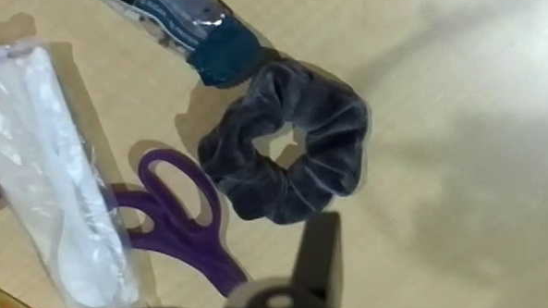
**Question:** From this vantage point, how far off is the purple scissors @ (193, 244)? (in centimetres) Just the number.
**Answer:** 44.1

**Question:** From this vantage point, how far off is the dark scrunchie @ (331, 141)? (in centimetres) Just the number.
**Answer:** 40.2

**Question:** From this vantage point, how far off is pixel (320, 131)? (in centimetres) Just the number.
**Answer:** 40.0

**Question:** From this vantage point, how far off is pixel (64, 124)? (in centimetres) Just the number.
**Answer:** 38.3

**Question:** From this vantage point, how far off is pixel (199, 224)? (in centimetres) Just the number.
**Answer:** 44.0

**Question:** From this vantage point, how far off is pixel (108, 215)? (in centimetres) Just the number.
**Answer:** 40.7

